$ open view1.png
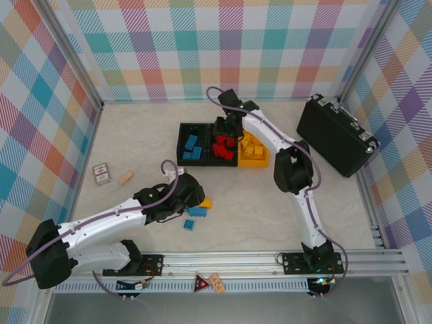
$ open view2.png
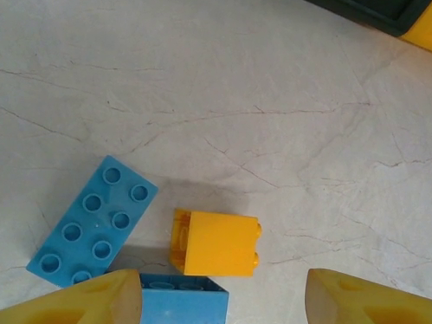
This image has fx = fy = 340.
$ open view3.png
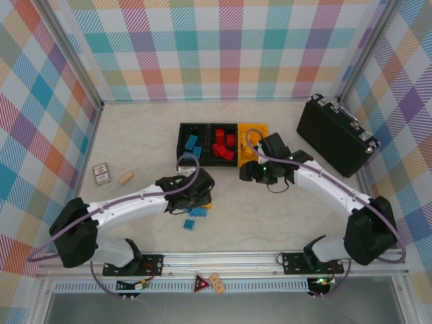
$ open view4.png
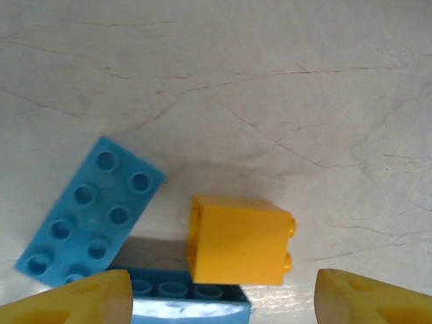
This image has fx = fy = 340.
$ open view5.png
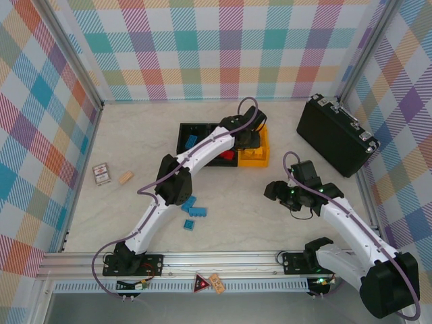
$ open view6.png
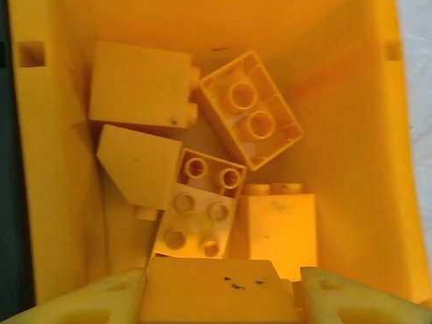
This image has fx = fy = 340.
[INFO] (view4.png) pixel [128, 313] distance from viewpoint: 9.1 cm
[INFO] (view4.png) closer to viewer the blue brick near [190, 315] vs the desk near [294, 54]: the blue brick
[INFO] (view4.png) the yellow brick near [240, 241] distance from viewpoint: 13.9 cm
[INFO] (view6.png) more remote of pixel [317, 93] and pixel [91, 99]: pixel [317, 93]
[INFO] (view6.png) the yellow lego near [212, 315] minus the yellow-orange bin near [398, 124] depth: -3.7 cm
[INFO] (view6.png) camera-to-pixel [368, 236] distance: 13.0 cm
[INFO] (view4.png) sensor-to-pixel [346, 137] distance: 18.1 cm
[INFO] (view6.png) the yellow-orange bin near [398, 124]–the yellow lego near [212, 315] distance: 8.7 cm
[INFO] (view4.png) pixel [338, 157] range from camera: 18.1 cm
